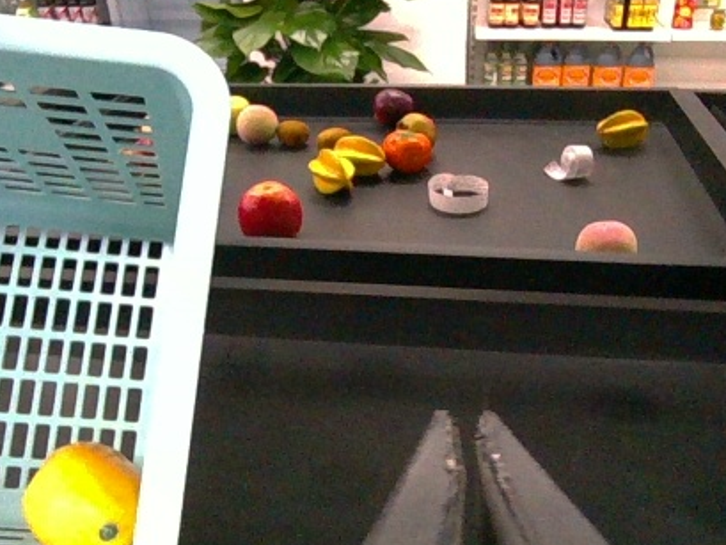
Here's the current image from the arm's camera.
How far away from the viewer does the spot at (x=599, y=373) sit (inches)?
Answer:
30.4 in.
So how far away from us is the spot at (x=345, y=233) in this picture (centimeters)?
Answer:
109.4 cm.
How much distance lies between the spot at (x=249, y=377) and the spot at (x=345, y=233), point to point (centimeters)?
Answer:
36.1 cm.
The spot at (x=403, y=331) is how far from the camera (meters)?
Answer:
0.826 m.
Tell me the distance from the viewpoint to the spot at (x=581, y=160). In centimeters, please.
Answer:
119.6 cm.
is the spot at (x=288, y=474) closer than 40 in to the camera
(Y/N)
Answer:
Y.
